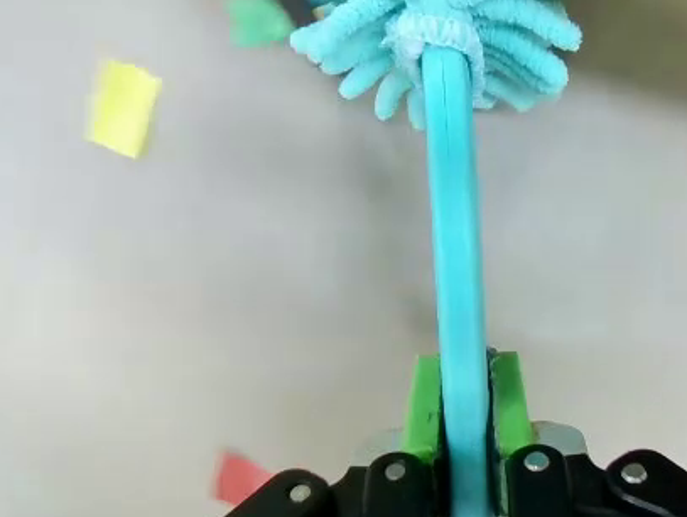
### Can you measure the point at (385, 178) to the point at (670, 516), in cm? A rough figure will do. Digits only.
15

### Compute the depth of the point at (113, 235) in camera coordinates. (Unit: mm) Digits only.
226

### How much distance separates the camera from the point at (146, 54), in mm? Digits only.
219

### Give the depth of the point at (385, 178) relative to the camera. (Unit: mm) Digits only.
213

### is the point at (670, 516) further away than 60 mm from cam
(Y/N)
Y

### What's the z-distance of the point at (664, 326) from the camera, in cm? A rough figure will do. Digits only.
21

